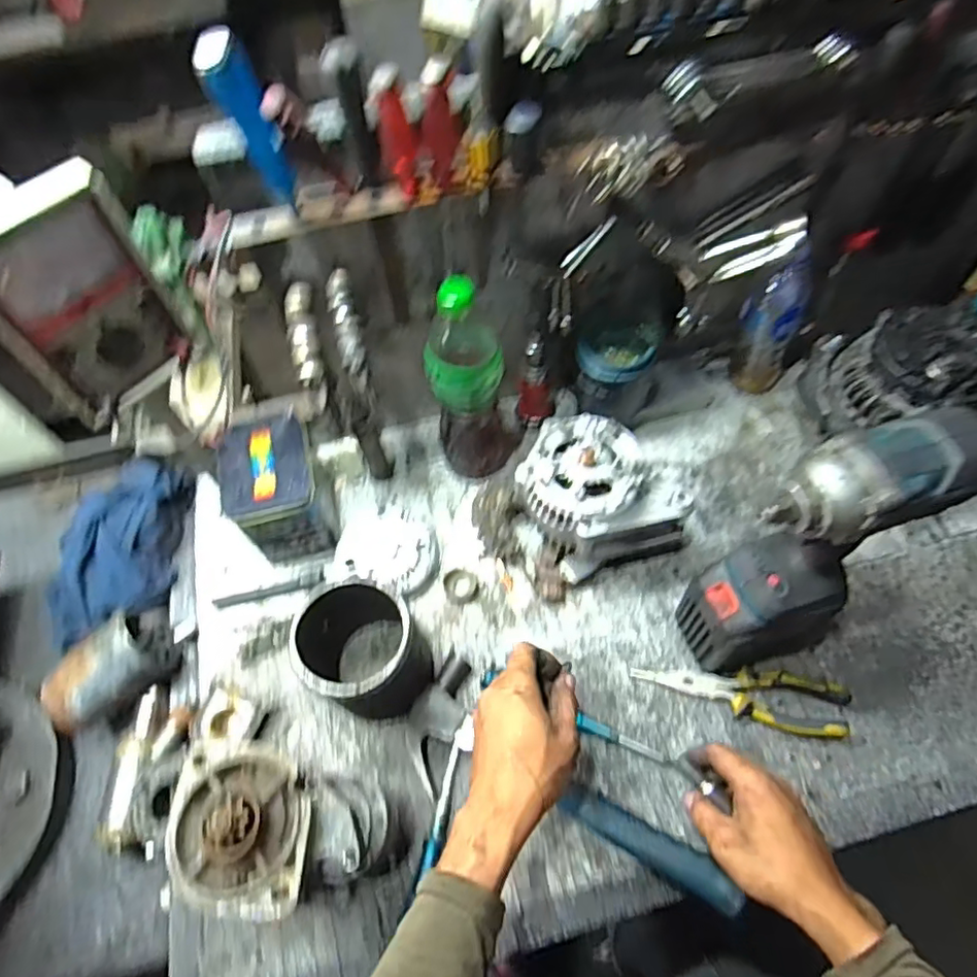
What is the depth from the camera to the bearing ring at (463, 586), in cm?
69.1
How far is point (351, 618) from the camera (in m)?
0.54
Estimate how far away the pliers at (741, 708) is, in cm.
60.2
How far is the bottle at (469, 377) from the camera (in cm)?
66.7
